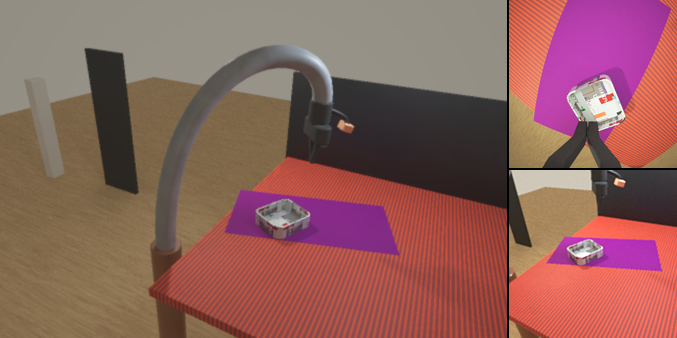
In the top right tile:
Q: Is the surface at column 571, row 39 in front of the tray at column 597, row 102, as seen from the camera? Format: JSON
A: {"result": true}
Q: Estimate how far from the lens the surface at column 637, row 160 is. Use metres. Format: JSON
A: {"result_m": 0.45}
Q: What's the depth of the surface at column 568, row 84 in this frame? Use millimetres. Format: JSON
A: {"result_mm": 345}
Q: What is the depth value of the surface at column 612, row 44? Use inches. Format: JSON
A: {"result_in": 12}
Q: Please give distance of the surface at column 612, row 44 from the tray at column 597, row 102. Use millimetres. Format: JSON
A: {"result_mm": 176}
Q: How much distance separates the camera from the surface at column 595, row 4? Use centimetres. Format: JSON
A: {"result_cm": 27}
